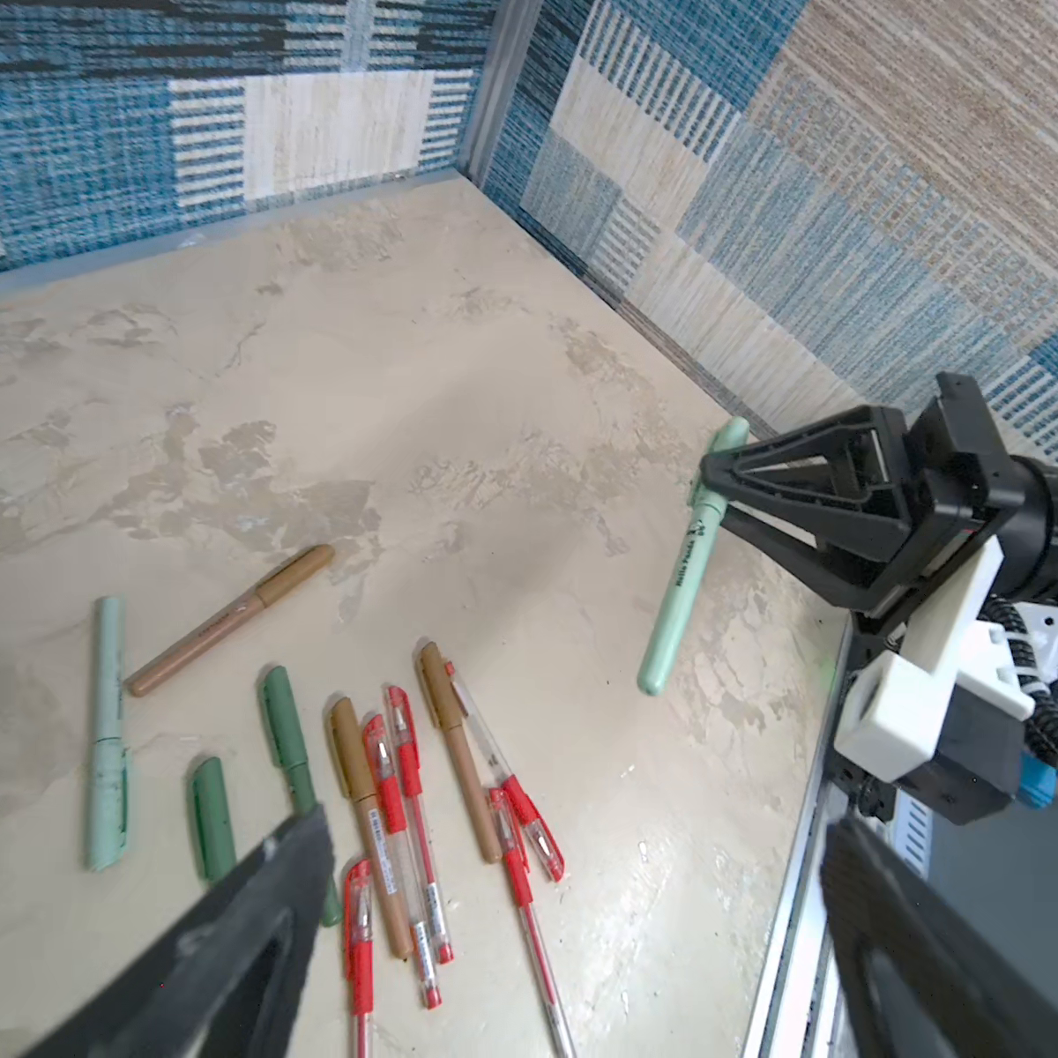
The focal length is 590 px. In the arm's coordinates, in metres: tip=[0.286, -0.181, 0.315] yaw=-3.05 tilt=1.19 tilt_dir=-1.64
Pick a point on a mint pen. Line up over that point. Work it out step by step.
Mint pen: pixel (677, 587)
Going straight down, the gripper lands at: (345, 984)
Gap right in the picture ≈ 0.075 m
Gap up in the picture ≈ 0.108 m
Picture right, in the arm's axes = (cos(yaw), sin(yaw)) = (cos(-3.05), sin(-3.05)) = (-0.996, -0.091)
Picture up, in the arm's axes = (-sin(yaw), cos(yaw)) = (0.091, -0.996)
Move = gap right × picture right + gap up × picture up = 0.075 × (-0.996, -0.091) + 0.108 × (0.091, -0.996) = (-0.065, -0.114) m
Goal = tip + move = (0.286, -0.181) + (-0.065, -0.114) = (0.221, -0.295) m
Distance to move = √((-0.065)² + (-0.114)²) = 0.131 m
Lined up to begin with (within 0.02 m)? 0.131 ≥ 0.02, so no
